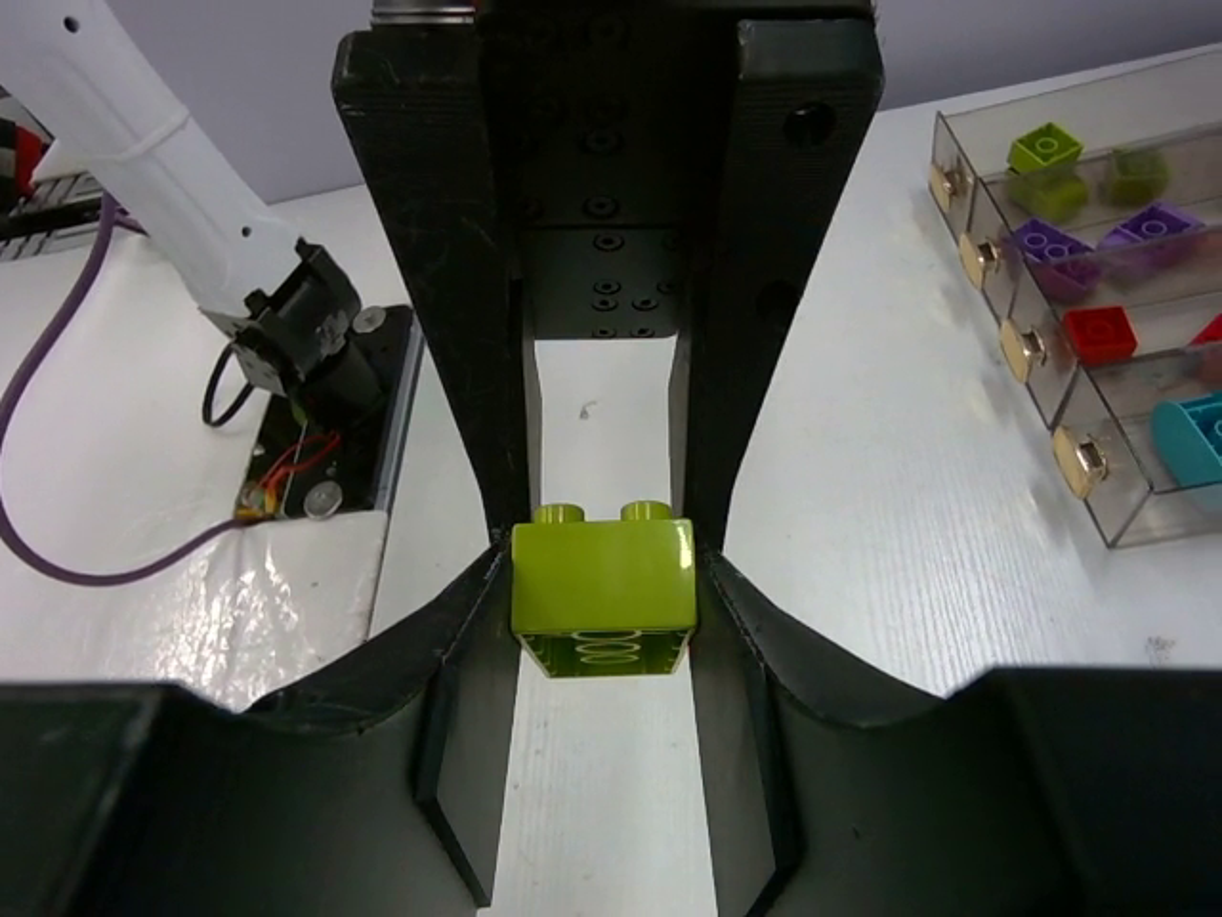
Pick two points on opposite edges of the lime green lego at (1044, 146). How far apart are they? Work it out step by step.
Real span ≈ 4.4 cm
Edge pixels: (1008, 155), (1075, 139)
Apparent span = √((1075 - 1008)² + (155 - 139)²) = 69 px
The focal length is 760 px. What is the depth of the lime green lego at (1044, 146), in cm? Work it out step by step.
Depth = focal length × real span / apparent span = 760 × 4.4 / 69 = 48.5 cm
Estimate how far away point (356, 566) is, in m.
0.509
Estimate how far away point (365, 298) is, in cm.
65.8
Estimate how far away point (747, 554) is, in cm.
44.7
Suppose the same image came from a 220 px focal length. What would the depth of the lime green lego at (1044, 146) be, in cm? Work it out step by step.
Depth = focal length × real span / apparent span = 220 × 4.4 / 69 = 14.0 cm
